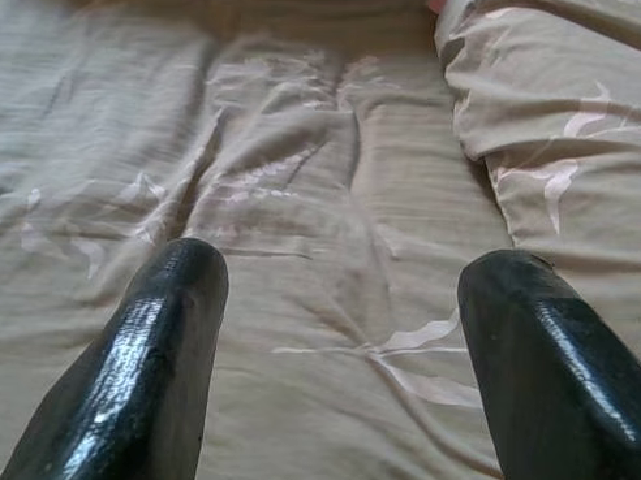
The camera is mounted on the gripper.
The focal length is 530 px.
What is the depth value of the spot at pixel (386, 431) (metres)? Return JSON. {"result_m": 0.311}
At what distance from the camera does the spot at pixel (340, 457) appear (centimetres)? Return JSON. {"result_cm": 29.7}
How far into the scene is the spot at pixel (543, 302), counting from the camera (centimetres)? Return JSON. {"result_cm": 7.8}
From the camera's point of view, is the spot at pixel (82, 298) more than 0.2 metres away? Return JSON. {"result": true}
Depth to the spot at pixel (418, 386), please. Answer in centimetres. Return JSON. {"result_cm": 33.1}
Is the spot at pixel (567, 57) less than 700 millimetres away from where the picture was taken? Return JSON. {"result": true}
